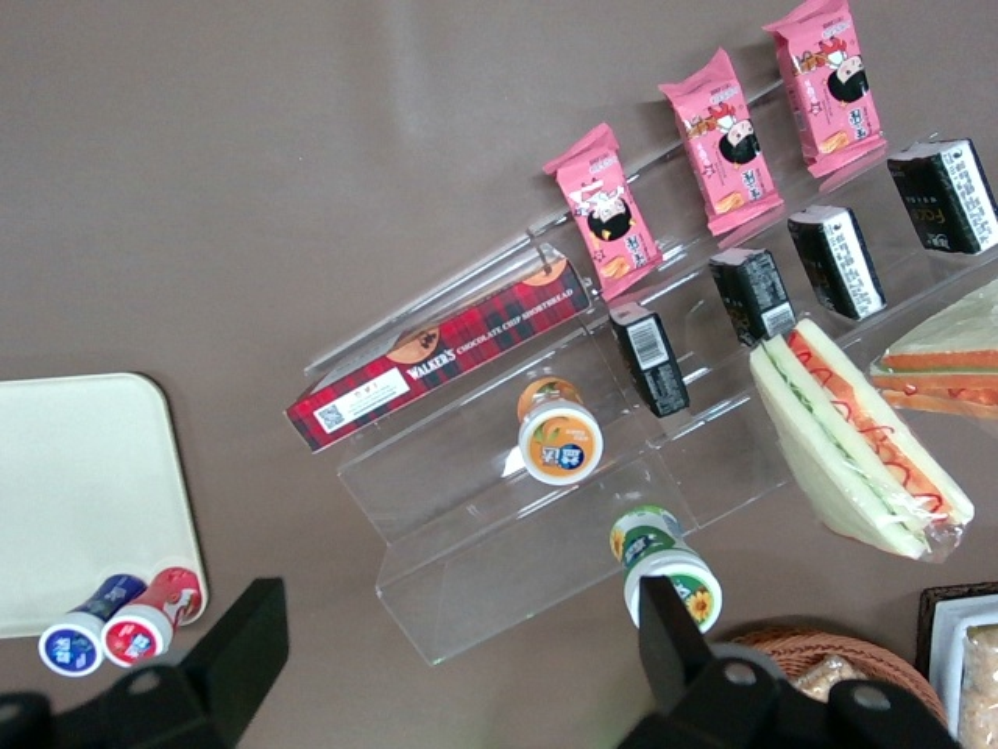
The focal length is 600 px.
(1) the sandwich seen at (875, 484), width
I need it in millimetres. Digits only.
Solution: 72
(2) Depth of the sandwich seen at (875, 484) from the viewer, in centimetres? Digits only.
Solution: 33.8
